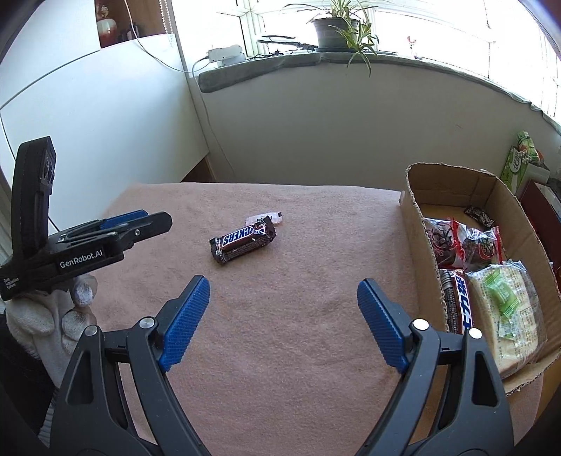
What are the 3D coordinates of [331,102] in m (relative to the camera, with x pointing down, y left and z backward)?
(-0.348, -0.147, -0.553)

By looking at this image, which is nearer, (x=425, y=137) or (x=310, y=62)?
(x=310, y=62)

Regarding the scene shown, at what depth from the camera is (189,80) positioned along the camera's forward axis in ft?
1.96

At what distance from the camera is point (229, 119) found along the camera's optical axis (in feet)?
2.20

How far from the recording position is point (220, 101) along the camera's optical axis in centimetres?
63.2

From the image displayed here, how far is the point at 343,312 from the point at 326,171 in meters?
0.61

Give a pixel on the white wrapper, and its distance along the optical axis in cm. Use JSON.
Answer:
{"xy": [263, 218], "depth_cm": 27.8}

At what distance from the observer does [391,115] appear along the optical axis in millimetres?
524

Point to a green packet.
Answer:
(520,157)

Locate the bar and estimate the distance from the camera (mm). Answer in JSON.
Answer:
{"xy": [242, 239], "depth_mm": 241}

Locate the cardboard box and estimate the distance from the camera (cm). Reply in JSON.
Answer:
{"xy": [421, 242], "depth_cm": 16.2}

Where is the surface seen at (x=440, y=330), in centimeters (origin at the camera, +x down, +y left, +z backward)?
(7.3, -10.7, -10.2)

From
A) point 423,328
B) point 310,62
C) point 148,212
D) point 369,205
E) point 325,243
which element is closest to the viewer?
point 423,328

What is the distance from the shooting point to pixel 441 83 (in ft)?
1.30

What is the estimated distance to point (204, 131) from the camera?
0.73 metres

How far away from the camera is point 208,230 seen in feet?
0.94

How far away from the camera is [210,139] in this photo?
74.9 cm

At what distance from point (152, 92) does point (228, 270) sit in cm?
60.2

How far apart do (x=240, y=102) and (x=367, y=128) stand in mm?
411

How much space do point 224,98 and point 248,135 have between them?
0.517 ft

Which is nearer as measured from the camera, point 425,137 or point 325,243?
point 325,243
